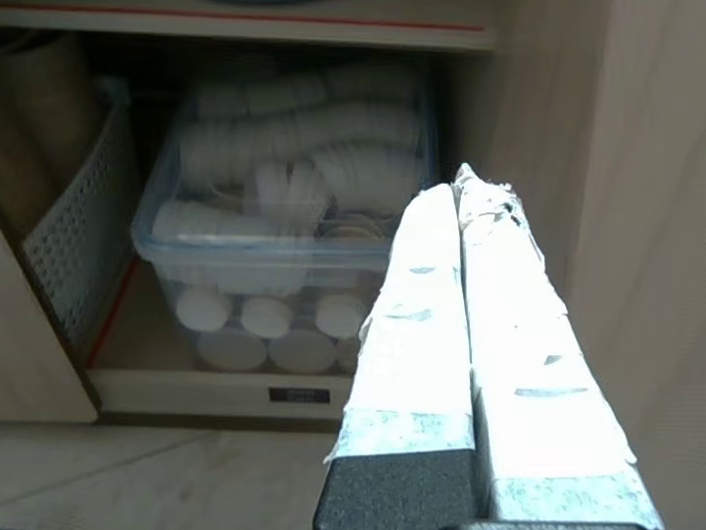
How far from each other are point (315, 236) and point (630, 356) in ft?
1.42

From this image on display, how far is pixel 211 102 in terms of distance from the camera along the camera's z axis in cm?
78.2

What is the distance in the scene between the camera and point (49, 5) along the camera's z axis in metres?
0.53

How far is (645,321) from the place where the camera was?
9.83 inches

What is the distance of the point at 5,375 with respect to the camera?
70.5 cm

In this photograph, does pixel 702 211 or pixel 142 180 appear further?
pixel 142 180

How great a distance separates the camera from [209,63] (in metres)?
0.84

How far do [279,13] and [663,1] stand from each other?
36.3 centimetres

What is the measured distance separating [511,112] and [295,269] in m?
0.28

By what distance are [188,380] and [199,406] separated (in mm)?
39

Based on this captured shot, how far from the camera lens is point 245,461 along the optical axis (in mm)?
788

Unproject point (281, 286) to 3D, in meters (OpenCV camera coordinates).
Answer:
(-0.071, 0.020, 0.647)

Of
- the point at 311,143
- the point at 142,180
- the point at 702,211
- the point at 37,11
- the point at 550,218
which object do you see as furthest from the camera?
the point at 142,180

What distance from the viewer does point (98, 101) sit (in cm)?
79.8

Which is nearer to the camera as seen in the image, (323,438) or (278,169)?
(278,169)

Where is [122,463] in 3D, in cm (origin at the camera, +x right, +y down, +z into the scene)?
(-27.2, 23.4, 79.0)

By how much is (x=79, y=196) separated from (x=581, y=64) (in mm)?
602

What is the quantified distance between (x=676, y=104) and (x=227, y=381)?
0.61m

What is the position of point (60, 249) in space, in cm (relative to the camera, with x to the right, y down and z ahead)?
(-31.8, -1.8, 72.3)

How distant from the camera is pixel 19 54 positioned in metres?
0.69

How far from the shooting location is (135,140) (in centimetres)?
97.4

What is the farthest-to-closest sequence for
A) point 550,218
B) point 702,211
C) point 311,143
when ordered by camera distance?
point 311,143 > point 550,218 > point 702,211

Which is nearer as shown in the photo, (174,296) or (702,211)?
(702,211)
